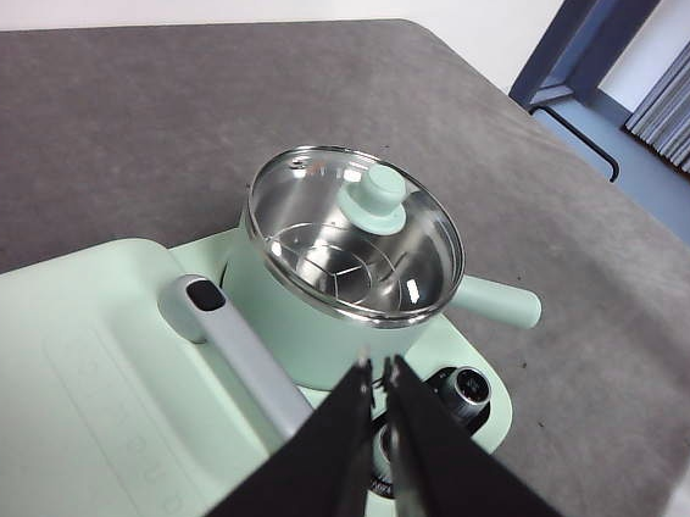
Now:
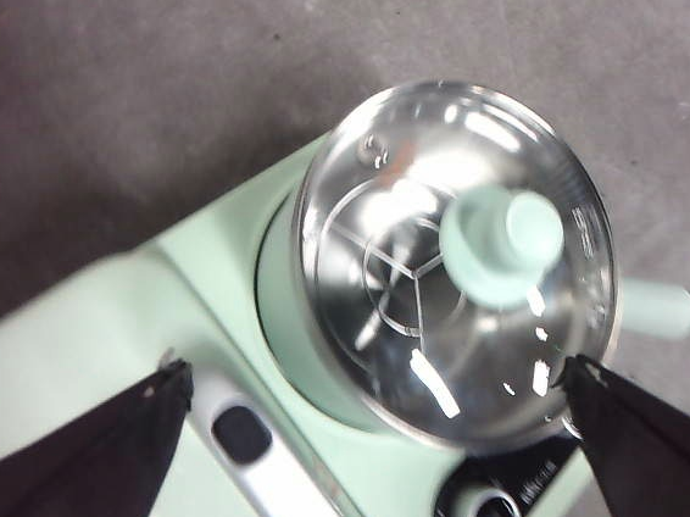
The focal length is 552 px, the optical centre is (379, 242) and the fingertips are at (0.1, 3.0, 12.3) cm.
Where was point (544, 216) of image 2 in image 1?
[393, 177]
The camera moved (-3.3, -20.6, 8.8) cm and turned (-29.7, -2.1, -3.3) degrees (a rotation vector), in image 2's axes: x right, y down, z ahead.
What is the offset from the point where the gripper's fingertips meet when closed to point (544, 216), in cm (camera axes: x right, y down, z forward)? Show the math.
Match in image 1: (393, 177)
Lens distortion: small
Without the rotation = (393, 177) rotated by (29.7, 2.1, 3.3) degrees = (434, -164)
Disparity in y = -164 − 216 = -380 px
Pixels from centre = -164 − 242 = -406 px
Depth = (focal length × move down − pixels from centre × move ahead) ÷ disparity = (552 × (-20.6) − (-406) × 8.8) ÷ (-380) = (-11371.2 − (-3572.8)) ÷ (-380) = -7798.4 ÷ (-380) = 20.5 cm
Right of the camera = (x − centre x) × depth ÷ focal length = (544 − 379) × 20.5 ÷ 552 = 6.1 cm
Down from the camera = (y − centre y) × depth ÷ focal length = (216 − 242) × 20.5 ÷ 552 = -1.0 cm
Offset = (right, down, depth) − fingertips = (6.1, -1.0, 20.5) − (0.1, 3.0, 12.3) = (6.0, -4.0, 8.2) cm
Between the fingers? no
